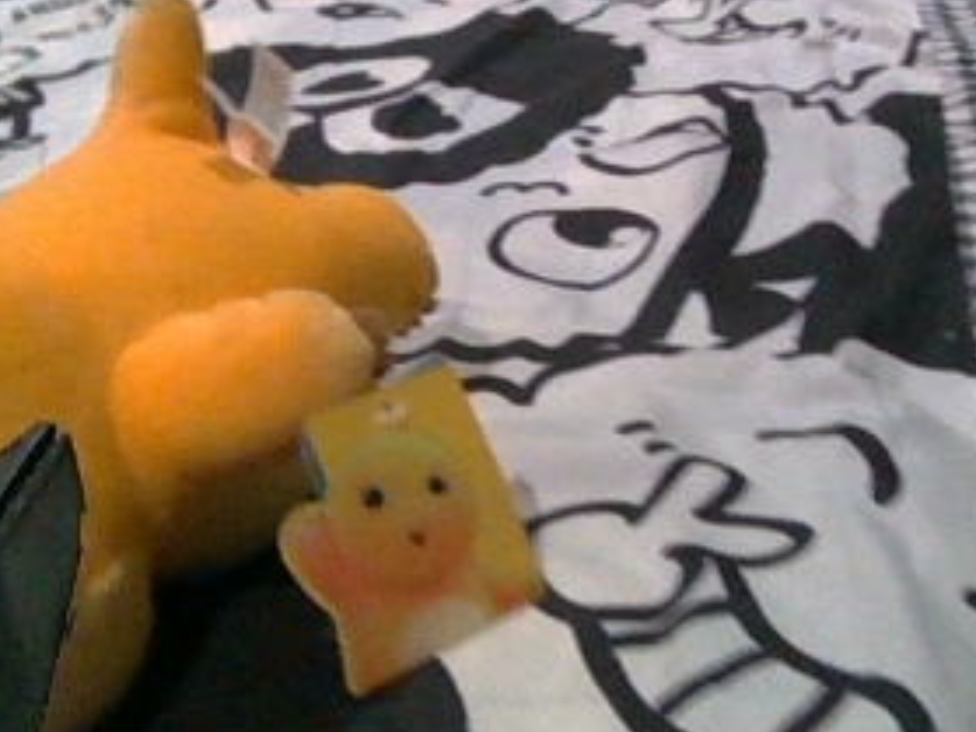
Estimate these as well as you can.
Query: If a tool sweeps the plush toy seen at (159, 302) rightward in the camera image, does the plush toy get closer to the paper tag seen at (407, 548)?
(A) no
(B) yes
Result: B
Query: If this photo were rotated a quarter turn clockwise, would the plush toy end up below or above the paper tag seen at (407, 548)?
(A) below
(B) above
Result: B
